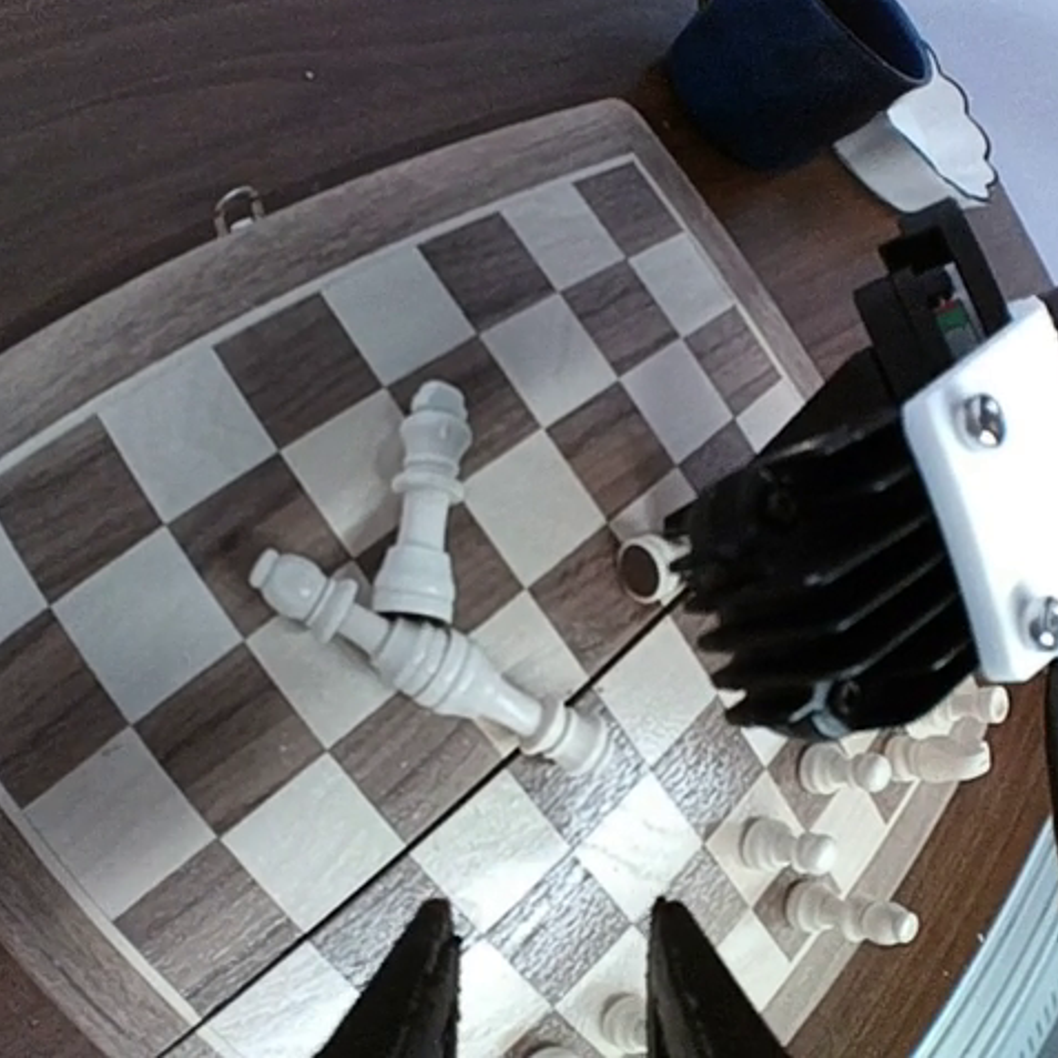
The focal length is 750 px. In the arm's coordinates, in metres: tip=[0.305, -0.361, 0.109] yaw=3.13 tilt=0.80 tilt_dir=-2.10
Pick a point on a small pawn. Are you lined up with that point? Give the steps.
Small pawn: at (817, 908)
Where the gripper would land if lowered straight down: (406, 854)
Offset right in the picture ≈ 0.122 m
Offset up in the picture ≈ -0.028 m
Picture right, in the arm's axes = (cos(yaw), sin(yaw)) = (cos(3.13), sin(3.13)) = (-1.000, 0.012)
Picture up, in the arm's axes = (-sin(yaw), cos(yaw)) = (-0.012, -1.000)
Move = offset right × picture right + offset up × picture up = 0.122 × (-1.000, 0.012) + (-0.028) × (-0.012, -1.000) = (-0.122, 0.029) m
Target = tip + move = (0.305, -0.361) + (-0.122, 0.029) = (0.183, -0.332) m
Length of the move = √((-0.122)² + 0.029²) = 0.125 m
Lined up (within 0.02 m)? 0.125 ≥ 0.02, so no
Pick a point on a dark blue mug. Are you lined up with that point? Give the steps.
Dark blue mug: at (777, 72)
Where the gripper would land if lowered straight down: (406, 854)
Offset right in the picture ≈ 0.114 m
Offset up in the picture ≈ 0.265 m
Picture right, in the arm's axes = (cos(yaw), sin(yaw)) = (cos(3.13), sin(3.13)) = (-1.000, 0.012)
Picture up, in the arm's axes = (-sin(yaw), cos(yaw)) = (-0.012, -1.000)
Move = offset right × picture right + offset up × picture up = 0.114 × (-1.000, 0.012) + 0.265 × (-0.012, -1.000) = (-0.117, -0.264) m
Target = tip + move = (0.305, -0.361) + (-0.117, -0.264) = (0.188, -0.625) m
Length of the move = √((-0.117)² + (-0.264)²) = 0.289 m
Lined up (within 0.02 m)? 0.289 ≥ 0.02, so no
